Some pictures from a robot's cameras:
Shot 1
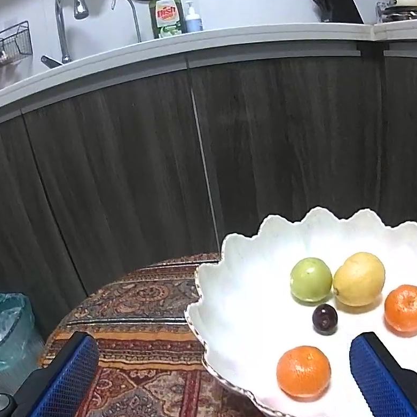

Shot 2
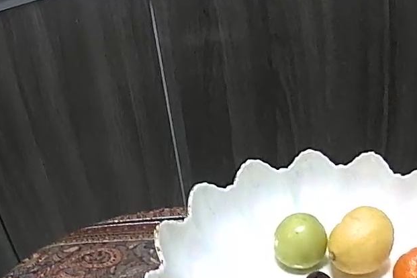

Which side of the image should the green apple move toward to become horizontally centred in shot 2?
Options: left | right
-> left
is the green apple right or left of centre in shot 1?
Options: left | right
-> right
